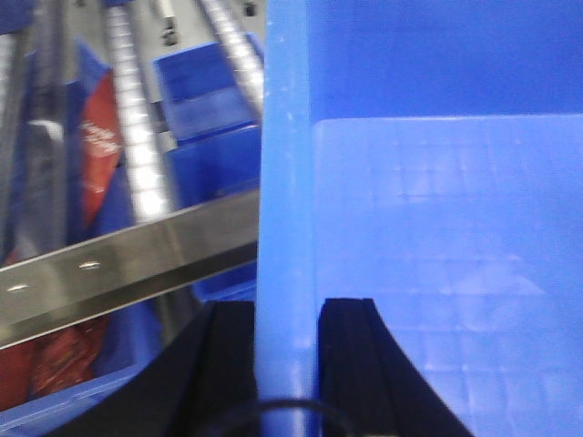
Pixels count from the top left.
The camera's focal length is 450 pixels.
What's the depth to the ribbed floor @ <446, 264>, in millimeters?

Depth: 281 mm.

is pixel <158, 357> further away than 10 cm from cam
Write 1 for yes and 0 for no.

0

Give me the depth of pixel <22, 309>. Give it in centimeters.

I'd say 39.4 cm.

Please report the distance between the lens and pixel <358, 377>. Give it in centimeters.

It's roughly 8.2 cm from the lens.

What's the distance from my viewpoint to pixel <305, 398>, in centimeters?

The camera is 9.2 cm from pixel <305, 398>.

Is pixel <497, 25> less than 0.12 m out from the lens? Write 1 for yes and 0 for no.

0

